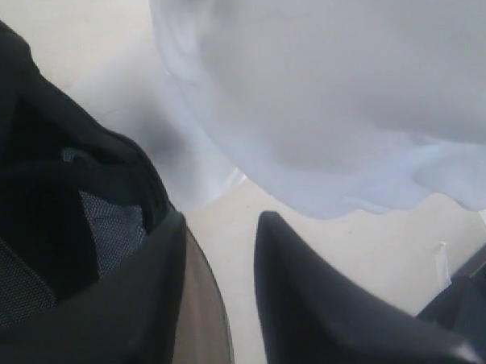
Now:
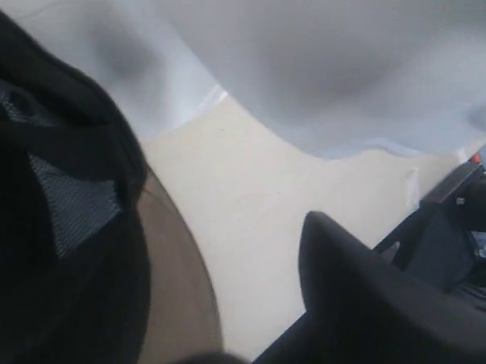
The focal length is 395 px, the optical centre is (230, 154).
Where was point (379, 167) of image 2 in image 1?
[403, 241]
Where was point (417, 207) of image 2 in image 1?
[450, 283]
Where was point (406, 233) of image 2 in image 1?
[441, 310]
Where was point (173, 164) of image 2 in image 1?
[203, 235]
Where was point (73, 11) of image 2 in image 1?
[125, 112]
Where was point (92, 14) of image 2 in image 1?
[139, 114]
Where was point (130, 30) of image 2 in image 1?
[169, 124]
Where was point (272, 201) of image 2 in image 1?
hidden
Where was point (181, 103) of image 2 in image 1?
[211, 182]
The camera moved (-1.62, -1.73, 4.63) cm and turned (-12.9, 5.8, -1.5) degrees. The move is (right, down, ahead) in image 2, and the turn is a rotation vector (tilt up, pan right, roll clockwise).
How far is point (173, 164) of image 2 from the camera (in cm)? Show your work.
In image 1: (203, 235)
Lens distortion: small
With the camera's turn undone = (203, 235) rotated by (12.9, -5.8, 1.5) degrees = (162, 144)
Shift in y = 144 − 164 = -20 px
Pixels from centre = 144 − 154 = -10 px
Depth = (focal length × move down − pixels from centre × move ahead) ÷ shift = (395 × (-1.73) − (-10) × 4.63) ÷ (-20) = (-683.35 − (-46.3)) ÷ (-20) = -637.05 ÷ (-20) = 31.9 cm
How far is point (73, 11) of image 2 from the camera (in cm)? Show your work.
In image 1: (125, 112)
Lens distortion: small
With the camera's turn undone = (125, 112) rotated by (12.9, -5.8, 1.5) degrees = (76, 11)
Shift in x = 76 − 73 = 3 px, too small to triangulate
Estimated depth ≈ 29.1 cm
